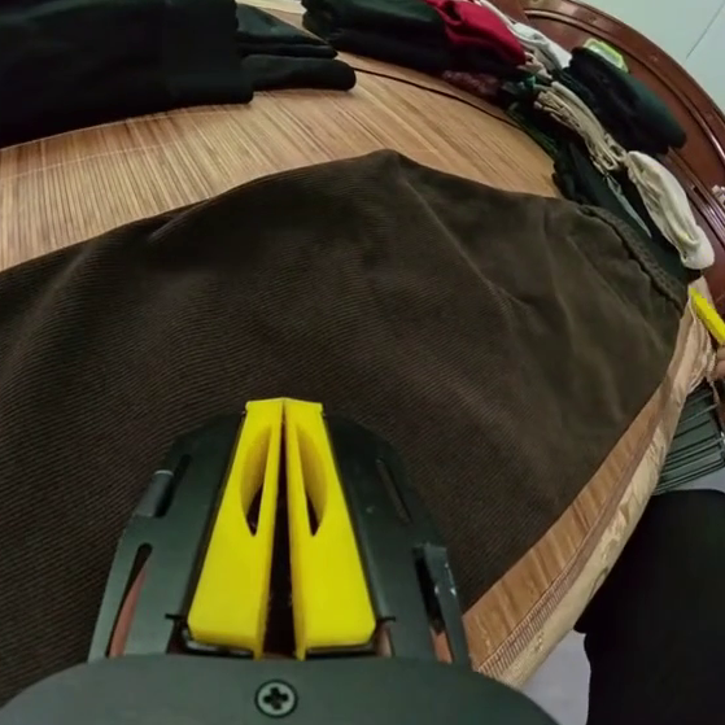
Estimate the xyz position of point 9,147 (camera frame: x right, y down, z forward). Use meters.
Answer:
(-0.356, -0.261, 0.234)

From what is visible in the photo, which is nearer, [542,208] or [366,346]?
[366,346]

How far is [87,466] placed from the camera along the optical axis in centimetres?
13.8

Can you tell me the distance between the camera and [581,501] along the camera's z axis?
0.954 ft

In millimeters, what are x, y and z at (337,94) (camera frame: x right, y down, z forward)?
(-16, -486, 574)

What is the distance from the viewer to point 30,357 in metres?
0.145

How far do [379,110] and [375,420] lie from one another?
625 mm

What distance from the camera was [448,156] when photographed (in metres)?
0.597

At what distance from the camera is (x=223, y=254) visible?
0.225m

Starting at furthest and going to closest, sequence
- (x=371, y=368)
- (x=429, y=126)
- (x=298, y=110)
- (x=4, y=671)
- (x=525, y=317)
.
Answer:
1. (x=429, y=126)
2. (x=298, y=110)
3. (x=525, y=317)
4. (x=371, y=368)
5. (x=4, y=671)

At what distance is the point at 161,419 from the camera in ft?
0.542

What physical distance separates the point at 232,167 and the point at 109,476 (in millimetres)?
317

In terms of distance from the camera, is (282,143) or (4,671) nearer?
(4,671)

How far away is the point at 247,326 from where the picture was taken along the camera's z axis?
0.687 ft

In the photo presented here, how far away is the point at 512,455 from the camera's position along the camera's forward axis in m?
0.254

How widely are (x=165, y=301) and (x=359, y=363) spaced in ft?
0.412

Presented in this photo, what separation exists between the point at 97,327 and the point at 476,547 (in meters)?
0.264

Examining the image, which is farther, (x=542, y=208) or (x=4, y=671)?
(x=542, y=208)

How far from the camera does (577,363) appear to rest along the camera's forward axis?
351 mm

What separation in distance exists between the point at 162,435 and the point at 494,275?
325mm

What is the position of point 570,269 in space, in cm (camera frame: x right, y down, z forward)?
(27.5, -12.5, 44.7)

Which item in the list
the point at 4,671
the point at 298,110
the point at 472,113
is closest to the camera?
the point at 4,671

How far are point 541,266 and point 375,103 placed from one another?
18.05 inches
